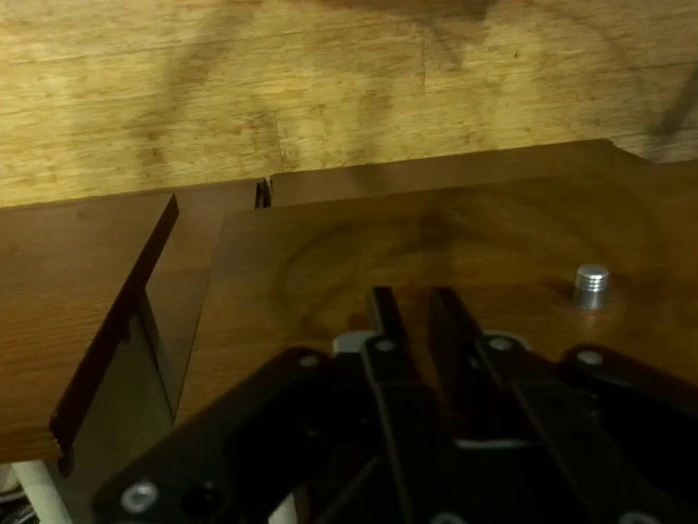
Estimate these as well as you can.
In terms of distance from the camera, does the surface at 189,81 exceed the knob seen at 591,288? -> yes
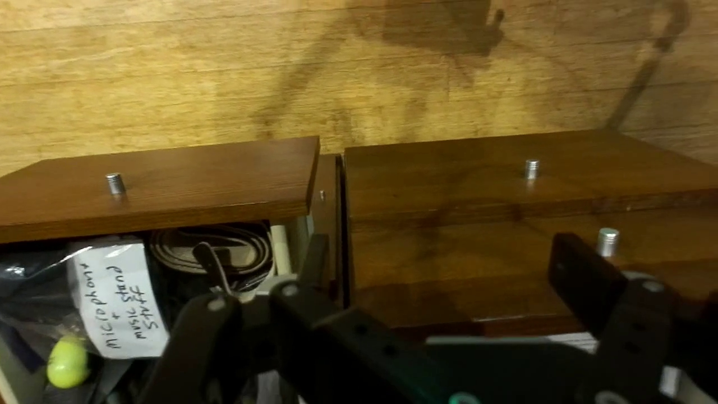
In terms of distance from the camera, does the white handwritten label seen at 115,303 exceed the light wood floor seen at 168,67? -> no
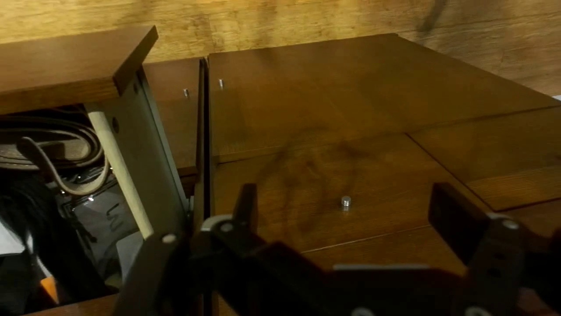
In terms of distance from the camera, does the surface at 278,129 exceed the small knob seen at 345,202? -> yes
